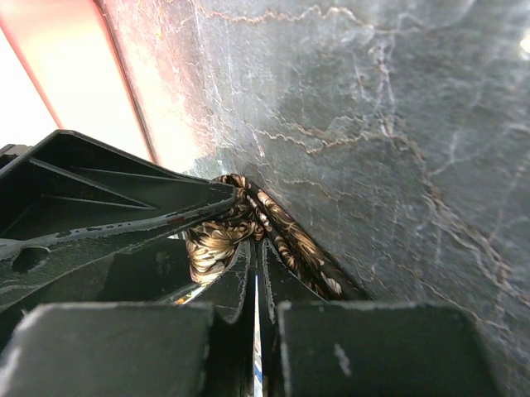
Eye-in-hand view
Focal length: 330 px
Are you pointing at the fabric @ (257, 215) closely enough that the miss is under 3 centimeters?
Yes
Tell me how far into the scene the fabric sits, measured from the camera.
14.1 centimeters
